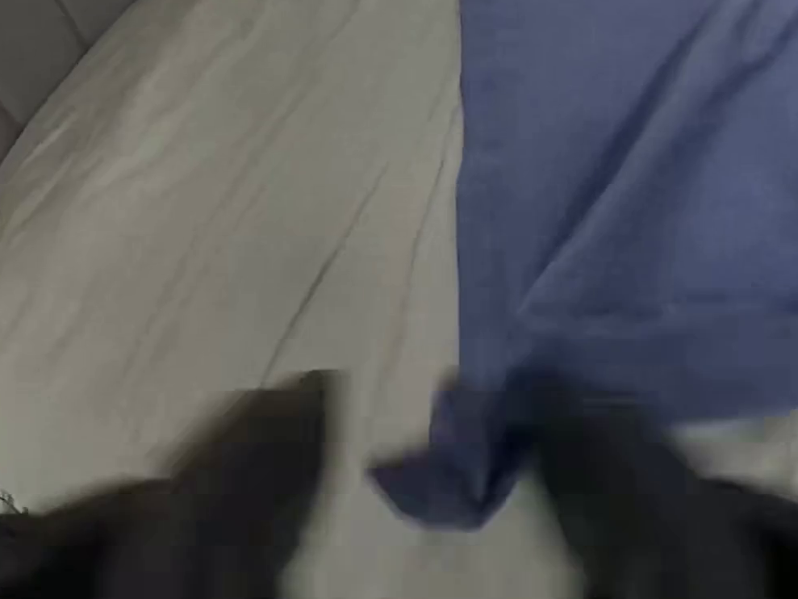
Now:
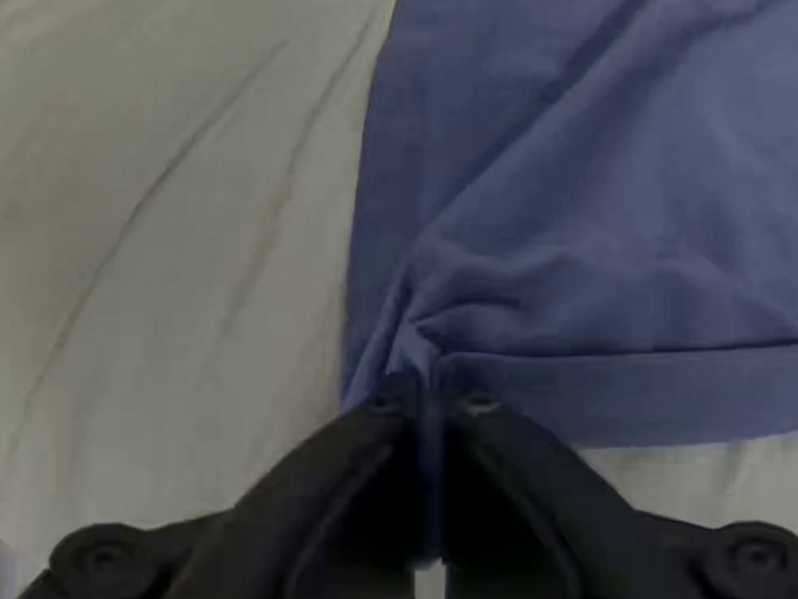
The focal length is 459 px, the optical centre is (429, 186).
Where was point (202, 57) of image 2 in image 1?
[314, 201]
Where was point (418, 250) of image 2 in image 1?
[515, 335]
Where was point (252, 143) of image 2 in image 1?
[371, 269]
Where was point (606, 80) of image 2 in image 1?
[649, 160]
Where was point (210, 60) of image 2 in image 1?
[322, 202]
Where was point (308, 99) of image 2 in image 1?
[409, 226]
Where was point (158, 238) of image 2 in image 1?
[308, 353]
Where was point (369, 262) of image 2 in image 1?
[478, 350]
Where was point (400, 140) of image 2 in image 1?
[488, 249]
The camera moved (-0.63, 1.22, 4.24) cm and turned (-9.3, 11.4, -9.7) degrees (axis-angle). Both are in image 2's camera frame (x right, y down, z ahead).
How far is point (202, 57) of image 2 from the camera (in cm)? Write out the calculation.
Same point in image 1: (314, 201)
Lens distortion: too large to triangulate
Depth ≈ 18.1 cm
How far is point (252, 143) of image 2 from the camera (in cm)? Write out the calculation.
Same point in image 1: (371, 269)
Lens distortion: too large to triangulate
Depth ≈ 16.1 cm
